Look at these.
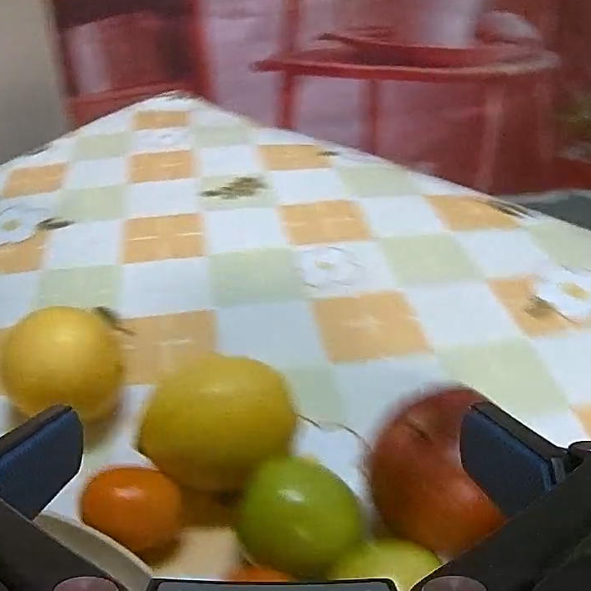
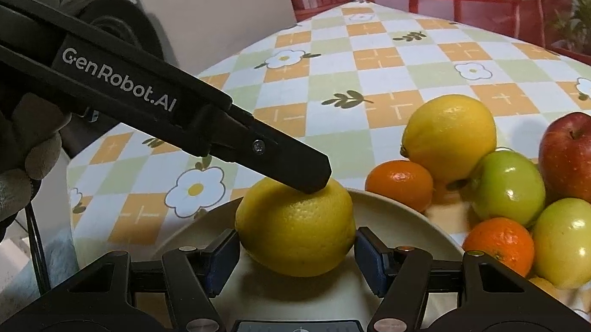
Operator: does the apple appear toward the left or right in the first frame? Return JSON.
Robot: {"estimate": "right"}
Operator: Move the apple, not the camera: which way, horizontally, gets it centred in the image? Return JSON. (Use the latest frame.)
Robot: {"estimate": "left"}
